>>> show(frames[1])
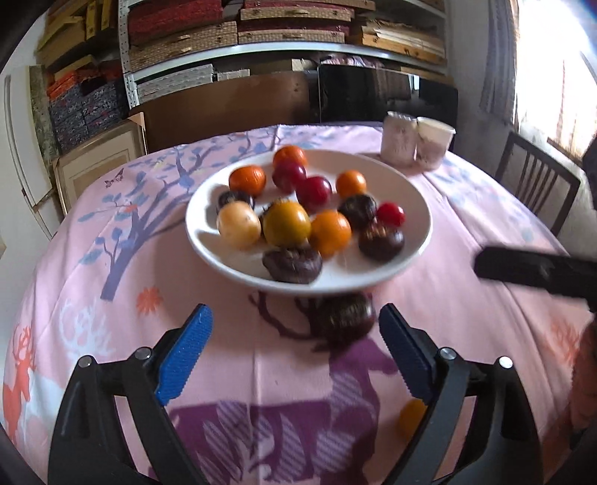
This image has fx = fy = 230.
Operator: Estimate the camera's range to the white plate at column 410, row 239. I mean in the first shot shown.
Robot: Approximately 19.4 cm.
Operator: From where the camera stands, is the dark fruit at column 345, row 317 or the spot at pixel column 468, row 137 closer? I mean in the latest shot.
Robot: The dark fruit at column 345, row 317.
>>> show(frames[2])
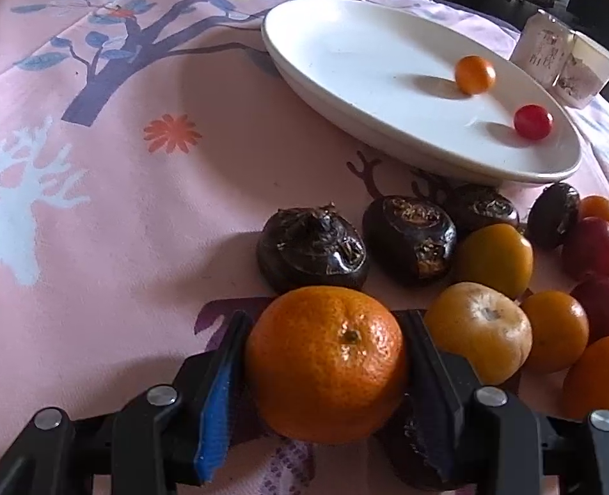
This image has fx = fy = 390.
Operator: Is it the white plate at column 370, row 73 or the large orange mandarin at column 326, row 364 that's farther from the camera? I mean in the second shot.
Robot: The white plate.
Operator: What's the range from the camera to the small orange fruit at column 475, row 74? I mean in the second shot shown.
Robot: Approximately 27.6 cm.
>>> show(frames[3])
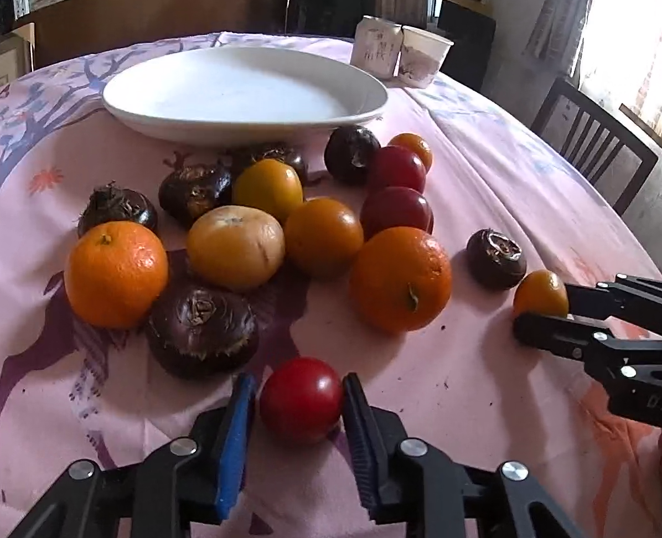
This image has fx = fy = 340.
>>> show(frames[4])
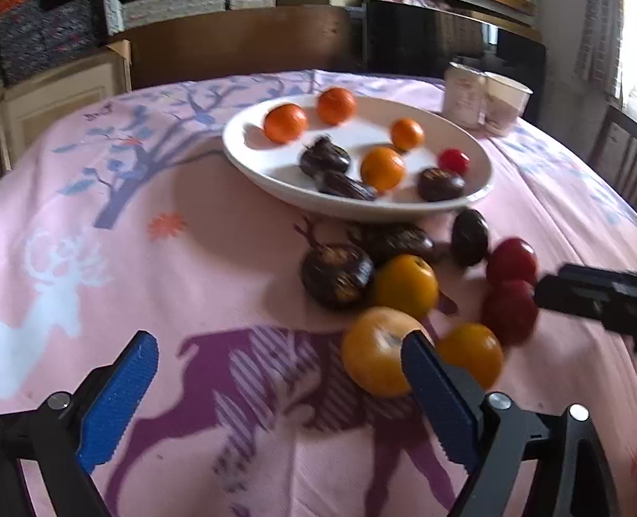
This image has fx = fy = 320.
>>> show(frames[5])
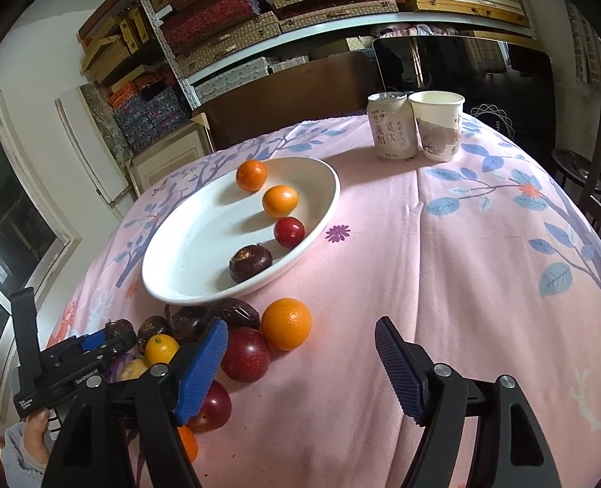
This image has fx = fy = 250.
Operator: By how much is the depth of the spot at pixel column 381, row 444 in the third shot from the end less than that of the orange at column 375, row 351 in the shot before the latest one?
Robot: 5.7 cm.
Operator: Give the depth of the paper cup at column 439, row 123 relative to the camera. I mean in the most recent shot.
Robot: Approximately 23.6 cm.
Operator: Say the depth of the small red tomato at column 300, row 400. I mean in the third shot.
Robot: Approximately 9.8 cm.
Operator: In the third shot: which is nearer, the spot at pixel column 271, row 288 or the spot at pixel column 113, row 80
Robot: The spot at pixel column 271, row 288.
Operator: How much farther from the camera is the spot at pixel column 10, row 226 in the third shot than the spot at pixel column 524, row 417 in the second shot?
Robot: 8.2 cm.
